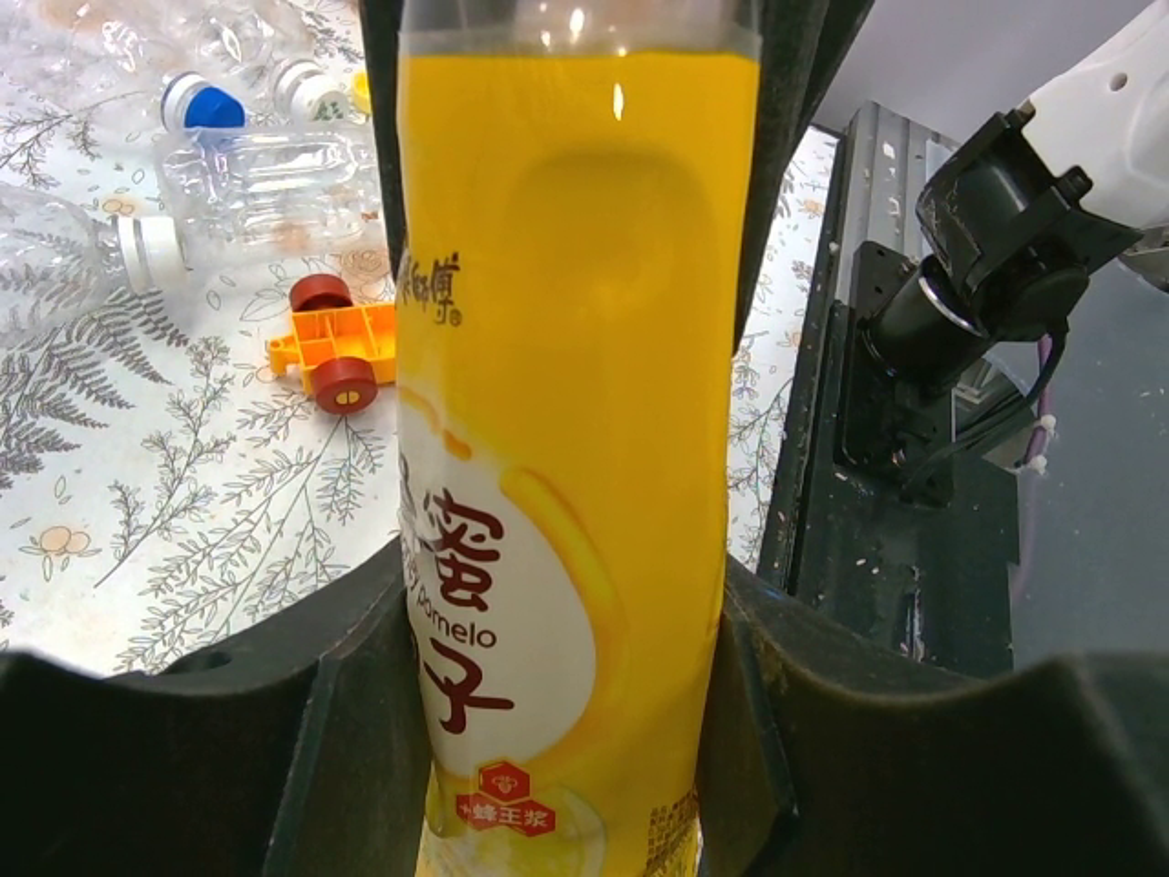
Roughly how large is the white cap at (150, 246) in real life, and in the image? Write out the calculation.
Actual span ≈ 2.9 cm
Endpoints: (143, 217), (161, 288)
Span in pixels = sqrt((161 - 143)^2 + (288 - 217)^2) = 73 px
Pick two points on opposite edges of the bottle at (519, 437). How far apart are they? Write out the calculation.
Actual span ≈ 3.9 cm
Endpoints: (399, 436), (724, 439)
Span in pixels = sqrt((724 - 399)^2 + (439 - 436)^2) = 325 px
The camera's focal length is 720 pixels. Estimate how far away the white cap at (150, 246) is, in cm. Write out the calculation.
Depth = focal length * actual span / span in pixels = 720 * 2.9 / 73 = 28.6 cm
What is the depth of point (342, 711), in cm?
7.6
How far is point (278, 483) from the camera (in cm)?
29.9
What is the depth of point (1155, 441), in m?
0.482
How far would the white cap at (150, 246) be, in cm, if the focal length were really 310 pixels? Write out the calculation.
Depth = focal length * actual span / span in pixels = 310 * 2.9 / 73 = 12.3 cm
